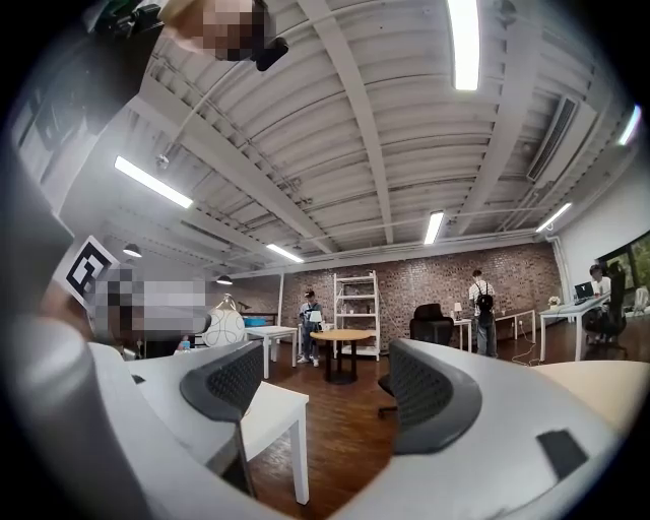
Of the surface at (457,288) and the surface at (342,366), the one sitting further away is the surface at (457,288).
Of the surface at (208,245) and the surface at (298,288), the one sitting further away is the surface at (298,288).
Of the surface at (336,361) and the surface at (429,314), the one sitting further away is the surface at (336,361).
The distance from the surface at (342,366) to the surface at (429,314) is 7.1 ft.
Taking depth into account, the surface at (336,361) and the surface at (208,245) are 14.3 ft apart.
